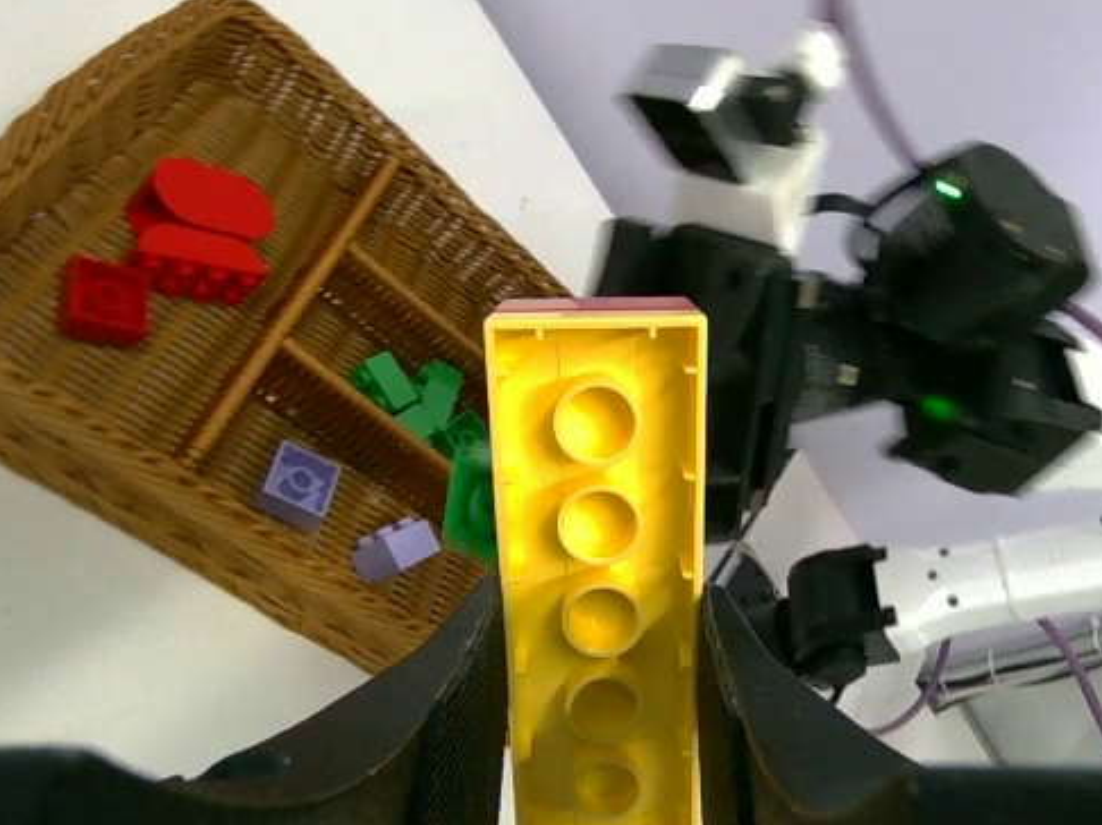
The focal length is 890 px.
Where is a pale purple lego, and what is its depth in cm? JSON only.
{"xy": [295, 495], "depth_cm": 43.8}
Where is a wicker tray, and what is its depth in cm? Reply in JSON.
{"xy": [14, 395], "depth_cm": 32.4}
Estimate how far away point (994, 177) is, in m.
0.310
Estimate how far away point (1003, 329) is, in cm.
33.2
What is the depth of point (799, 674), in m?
0.619
